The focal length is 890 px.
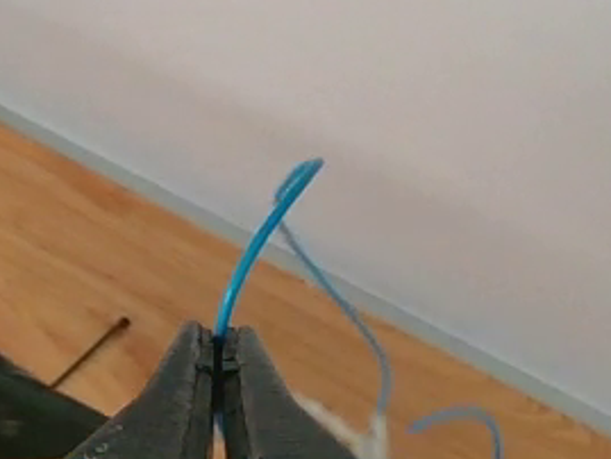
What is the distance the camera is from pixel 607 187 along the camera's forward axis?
58.0 centimetres

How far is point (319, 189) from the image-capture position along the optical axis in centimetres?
73.8

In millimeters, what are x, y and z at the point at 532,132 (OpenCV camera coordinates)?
(145, -62, 582)

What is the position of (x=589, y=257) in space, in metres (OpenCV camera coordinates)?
(0.195, 0.020, 0.629)

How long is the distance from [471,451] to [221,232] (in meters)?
0.30

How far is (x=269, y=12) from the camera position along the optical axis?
2.082 feet

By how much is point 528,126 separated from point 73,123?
1.586 feet

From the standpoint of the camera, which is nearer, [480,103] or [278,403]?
[278,403]

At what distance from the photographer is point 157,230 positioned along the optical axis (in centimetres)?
82.1

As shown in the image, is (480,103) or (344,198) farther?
(344,198)

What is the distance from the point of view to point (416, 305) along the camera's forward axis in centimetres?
77.1

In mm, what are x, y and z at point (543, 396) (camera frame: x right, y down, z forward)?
(189, 133, 724)

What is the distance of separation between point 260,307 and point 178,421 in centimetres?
67.1

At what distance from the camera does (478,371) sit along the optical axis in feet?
2.41

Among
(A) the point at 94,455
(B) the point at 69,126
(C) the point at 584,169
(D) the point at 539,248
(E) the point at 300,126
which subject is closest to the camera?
(A) the point at 94,455

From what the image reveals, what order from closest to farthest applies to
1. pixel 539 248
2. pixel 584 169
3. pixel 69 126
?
1. pixel 584 169
2. pixel 539 248
3. pixel 69 126

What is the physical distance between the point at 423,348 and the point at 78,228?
33.5 centimetres

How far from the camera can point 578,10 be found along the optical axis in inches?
20.00

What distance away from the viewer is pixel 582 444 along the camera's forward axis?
0.69 metres

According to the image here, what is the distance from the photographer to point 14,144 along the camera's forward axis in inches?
35.02

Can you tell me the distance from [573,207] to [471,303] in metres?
0.15

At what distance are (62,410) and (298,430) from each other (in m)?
0.28

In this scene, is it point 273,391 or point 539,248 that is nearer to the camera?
point 273,391
